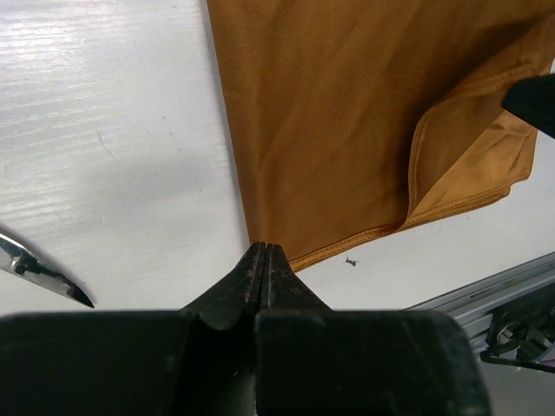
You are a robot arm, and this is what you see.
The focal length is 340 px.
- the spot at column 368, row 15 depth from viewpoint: 18 cm
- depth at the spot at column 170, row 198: 19 cm
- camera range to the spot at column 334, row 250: 24 cm
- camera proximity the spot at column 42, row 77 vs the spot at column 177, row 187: the spot at column 42, row 77
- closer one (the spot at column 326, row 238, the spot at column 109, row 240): the spot at column 109, row 240
